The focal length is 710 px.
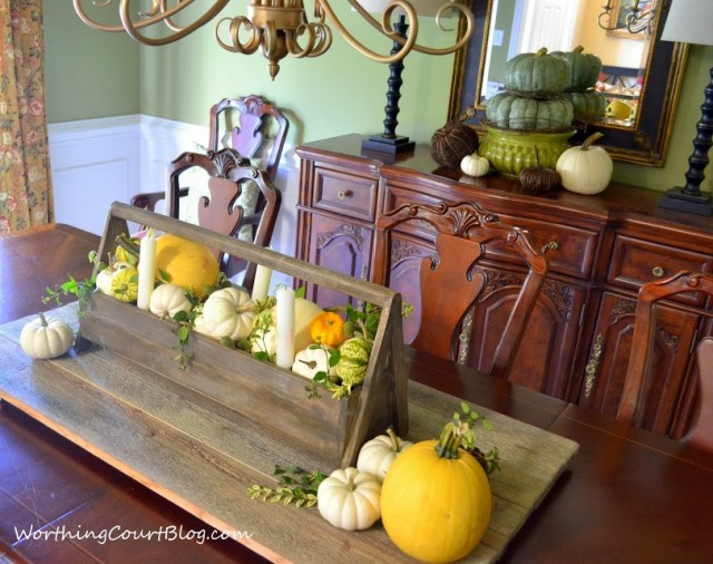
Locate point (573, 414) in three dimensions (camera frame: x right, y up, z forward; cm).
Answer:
(41, -25, 133)

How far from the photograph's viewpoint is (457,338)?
1655 millimetres

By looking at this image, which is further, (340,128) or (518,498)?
(340,128)

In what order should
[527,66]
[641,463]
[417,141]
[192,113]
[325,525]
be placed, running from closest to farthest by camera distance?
[325,525] → [641,463] → [527,66] → [417,141] → [192,113]

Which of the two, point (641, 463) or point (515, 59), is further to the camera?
point (515, 59)

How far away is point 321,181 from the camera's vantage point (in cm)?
266

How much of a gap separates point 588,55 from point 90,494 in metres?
2.09

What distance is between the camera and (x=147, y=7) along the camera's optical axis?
11.6 feet

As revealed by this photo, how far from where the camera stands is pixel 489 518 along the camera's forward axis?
926mm

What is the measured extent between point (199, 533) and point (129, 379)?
0.37 meters

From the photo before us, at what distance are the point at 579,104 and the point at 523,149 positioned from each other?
265 millimetres

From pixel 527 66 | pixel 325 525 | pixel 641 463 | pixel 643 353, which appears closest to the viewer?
pixel 325 525

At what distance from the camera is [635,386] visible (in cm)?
144

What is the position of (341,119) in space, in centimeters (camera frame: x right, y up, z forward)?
(-7, 70, 307)

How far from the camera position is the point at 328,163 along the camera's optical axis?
259cm

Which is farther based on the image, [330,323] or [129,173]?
[129,173]

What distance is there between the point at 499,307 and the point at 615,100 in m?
0.80

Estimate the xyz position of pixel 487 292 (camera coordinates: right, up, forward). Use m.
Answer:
(0.44, -0.04, 2.37)

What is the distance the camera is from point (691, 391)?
84.0 inches

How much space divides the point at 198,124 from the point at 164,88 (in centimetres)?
29

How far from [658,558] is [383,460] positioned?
15.7 inches

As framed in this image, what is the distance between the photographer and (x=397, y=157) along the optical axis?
2576 mm

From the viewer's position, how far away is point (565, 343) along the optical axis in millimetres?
2297
